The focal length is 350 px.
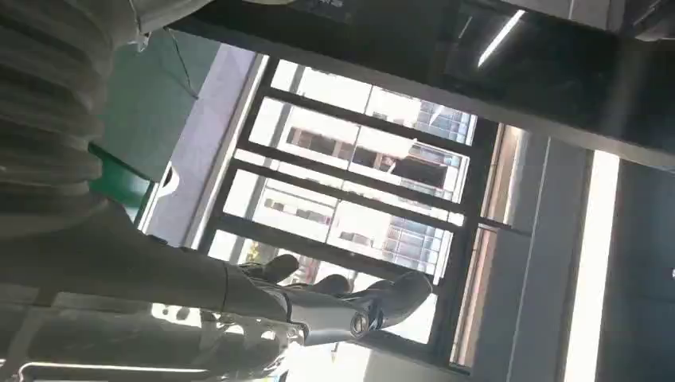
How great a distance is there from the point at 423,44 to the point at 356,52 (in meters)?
0.080

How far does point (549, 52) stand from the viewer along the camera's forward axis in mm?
400

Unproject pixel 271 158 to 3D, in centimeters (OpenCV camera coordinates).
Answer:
(-65.6, -34.1, 337.8)

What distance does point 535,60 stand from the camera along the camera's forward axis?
0.400m

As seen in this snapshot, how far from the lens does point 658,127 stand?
39.2cm

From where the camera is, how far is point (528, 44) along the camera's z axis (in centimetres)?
40.0

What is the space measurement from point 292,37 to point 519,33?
0.268 meters

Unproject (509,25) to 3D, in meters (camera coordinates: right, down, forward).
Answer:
(0.202, -0.198, 0.401)

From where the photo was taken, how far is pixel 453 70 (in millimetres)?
404

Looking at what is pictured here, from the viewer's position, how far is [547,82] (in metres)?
0.399

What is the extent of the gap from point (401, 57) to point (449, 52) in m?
0.056

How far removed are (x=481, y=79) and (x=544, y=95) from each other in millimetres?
75

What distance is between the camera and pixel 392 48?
0.407 metres

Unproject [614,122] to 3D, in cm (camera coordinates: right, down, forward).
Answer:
(32.1, -8.3, 39.5)

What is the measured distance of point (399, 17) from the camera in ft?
1.329

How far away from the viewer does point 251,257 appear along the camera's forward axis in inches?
125.53

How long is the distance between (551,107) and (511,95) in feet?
0.156

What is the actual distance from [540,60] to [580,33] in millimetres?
57
